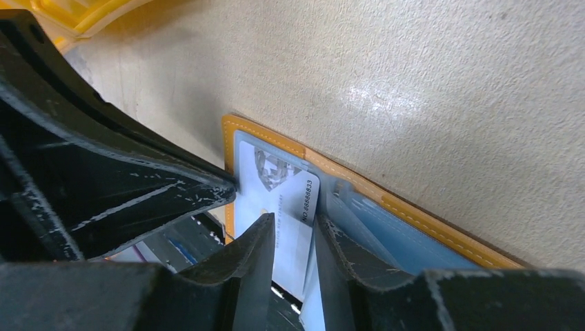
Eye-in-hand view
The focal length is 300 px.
The spot at (561, 116) is at a depth of 0.08 meters.
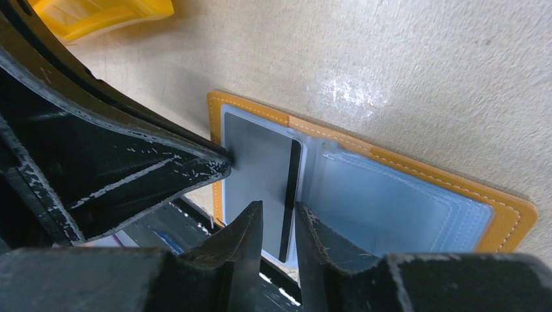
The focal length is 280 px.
The spot at (99, 48) is at a depth of 0.24 meters.
